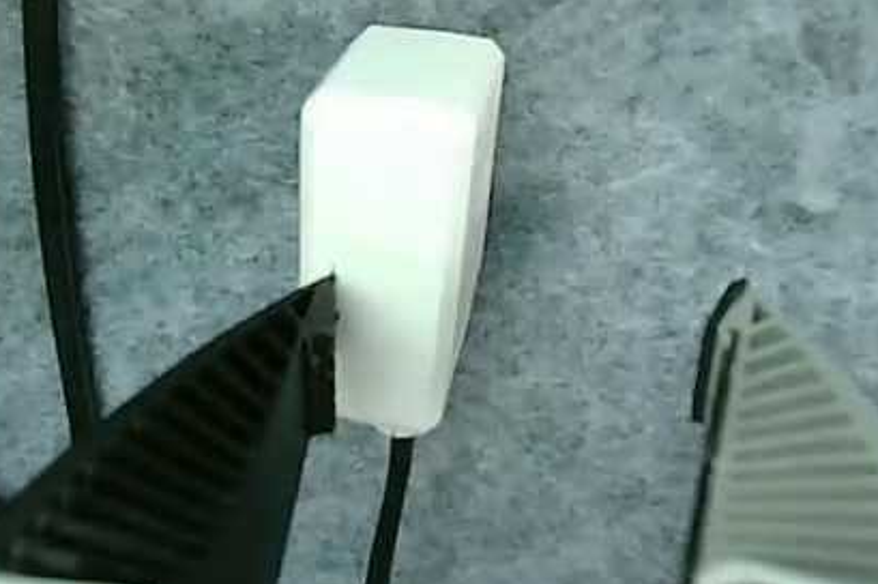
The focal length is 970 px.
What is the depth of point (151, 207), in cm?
14.4
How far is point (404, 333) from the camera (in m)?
0.127
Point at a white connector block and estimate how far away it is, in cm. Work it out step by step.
Pixel: (398, 217)
Edges: (362, 424), (411, 28)
Size in the image = sqrt((411 - 362)**2 + (424 - 28)**2) = 399 px
Physical size ~ 5.4 cm
Distance = focal length * physical size / size in the image = 970 * 5.4 / 399 = 13.1 cm
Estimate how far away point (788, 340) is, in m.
0.112
